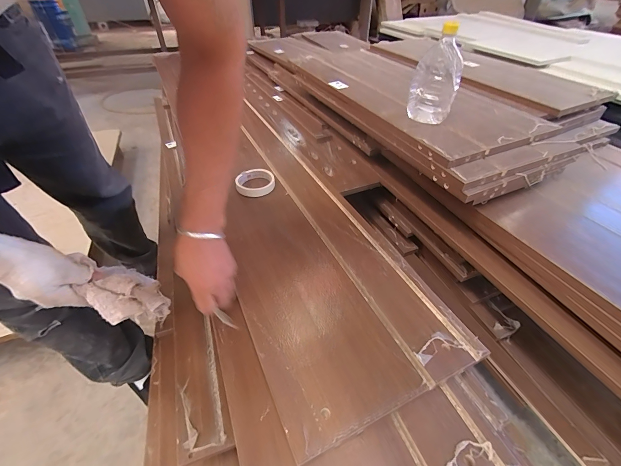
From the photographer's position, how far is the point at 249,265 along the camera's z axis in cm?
54.0

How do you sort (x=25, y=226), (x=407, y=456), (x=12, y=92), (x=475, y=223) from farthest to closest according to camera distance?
(x=475, y=223) → (x=25, y=226) → (x=12, y=92) → (x=407, y=456)

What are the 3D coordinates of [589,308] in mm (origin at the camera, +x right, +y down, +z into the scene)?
(464, 126, 491)

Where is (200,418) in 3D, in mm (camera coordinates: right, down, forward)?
(-184, 308, 492)

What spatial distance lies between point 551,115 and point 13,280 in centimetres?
115.3

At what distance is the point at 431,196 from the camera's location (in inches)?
29.40

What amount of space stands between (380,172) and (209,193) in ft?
1.831

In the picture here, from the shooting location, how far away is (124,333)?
665 mm

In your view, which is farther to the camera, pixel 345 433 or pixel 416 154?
pixel 416 154

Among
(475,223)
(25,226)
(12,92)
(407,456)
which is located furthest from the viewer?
(475,223)

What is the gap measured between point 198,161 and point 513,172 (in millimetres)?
619

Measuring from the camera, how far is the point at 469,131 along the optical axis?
68.3 centimetres

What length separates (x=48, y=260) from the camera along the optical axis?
1.261 feet

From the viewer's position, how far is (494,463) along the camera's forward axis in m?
0.346

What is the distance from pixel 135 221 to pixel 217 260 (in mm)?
541

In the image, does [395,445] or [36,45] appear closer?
[395,445]

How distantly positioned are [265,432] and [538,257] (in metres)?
0.547

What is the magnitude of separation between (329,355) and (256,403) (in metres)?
0.114

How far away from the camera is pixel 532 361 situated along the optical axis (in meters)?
0.694

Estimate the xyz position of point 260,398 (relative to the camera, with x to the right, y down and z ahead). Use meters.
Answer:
(-0.066, 0.220, 0.392)

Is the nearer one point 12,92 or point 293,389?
point 293,389

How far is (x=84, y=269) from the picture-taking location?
16.42 inches

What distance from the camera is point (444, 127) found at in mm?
695
